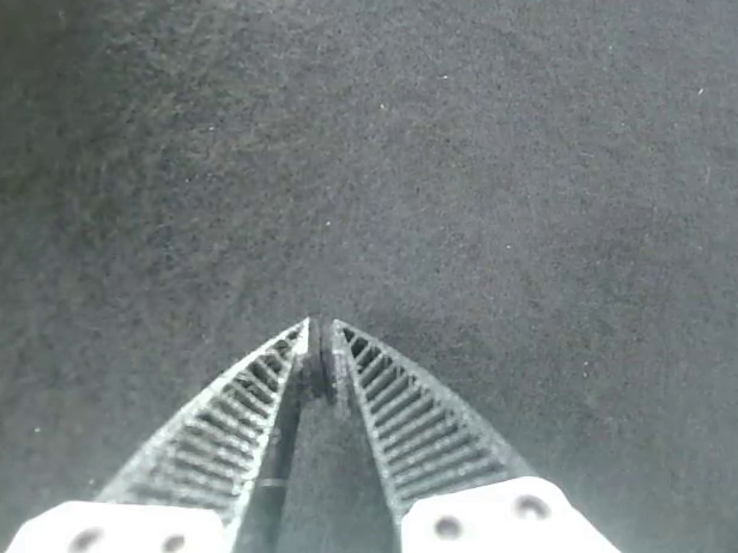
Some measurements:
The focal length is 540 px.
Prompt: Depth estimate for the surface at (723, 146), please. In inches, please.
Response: Its depth is about 7.5 inches.

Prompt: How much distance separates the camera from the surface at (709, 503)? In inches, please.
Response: 6.6 inches or so.

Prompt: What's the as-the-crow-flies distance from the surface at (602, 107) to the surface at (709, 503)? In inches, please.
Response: The distance is about 5.1 inches.

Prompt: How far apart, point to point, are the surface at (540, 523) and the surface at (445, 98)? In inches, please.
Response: Best guess: 5.2 inches.

